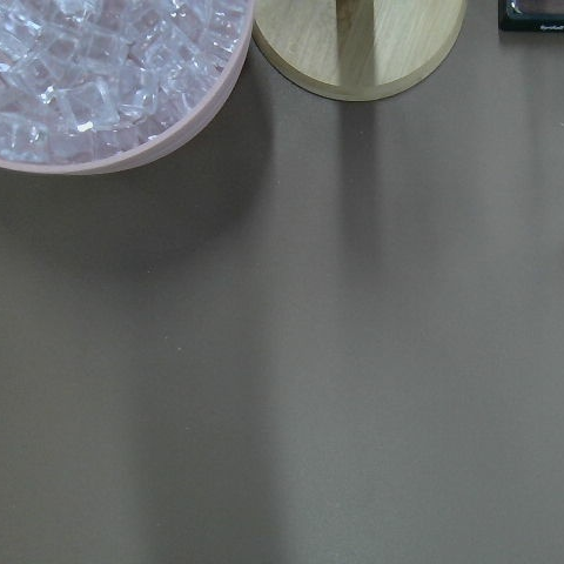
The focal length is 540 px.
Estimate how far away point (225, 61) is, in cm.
29.2
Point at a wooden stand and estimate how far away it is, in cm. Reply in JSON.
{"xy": [347, 49], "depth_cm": 36.1}
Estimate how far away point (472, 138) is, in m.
0.373
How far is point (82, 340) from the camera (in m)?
0.360
